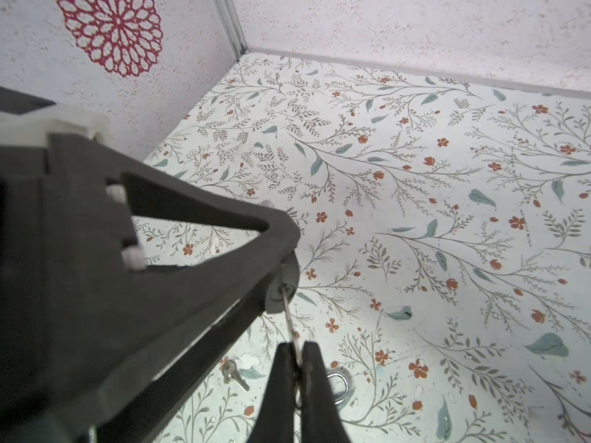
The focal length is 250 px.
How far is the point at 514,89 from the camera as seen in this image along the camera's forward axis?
38.5cm

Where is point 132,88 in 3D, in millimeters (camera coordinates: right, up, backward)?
(-341, 261, -515)

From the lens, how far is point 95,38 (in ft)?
1.445

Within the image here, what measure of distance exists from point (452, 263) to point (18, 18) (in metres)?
0.681

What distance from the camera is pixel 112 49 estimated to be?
0.465 m

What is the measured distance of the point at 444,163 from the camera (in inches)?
13.87

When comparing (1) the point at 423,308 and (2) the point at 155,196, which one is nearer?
(2) the point at 155,196

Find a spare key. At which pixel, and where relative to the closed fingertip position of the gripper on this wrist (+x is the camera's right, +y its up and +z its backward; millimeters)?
(231, 374), offset (-73, -115, -192)

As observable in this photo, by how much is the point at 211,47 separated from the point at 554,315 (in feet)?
2.589

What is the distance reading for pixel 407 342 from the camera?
0.264 metres

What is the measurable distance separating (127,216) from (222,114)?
0.521m

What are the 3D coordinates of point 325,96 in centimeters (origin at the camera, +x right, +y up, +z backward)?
(5.8, 22.8, -47.9)

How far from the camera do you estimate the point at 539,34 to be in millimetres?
367

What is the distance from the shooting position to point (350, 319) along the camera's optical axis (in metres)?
0.286

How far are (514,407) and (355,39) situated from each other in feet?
1.943

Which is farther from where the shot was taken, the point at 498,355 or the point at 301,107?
the point at 301,107

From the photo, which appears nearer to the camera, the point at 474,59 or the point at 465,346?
the point at 465,346

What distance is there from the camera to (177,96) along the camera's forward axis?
0.599 m
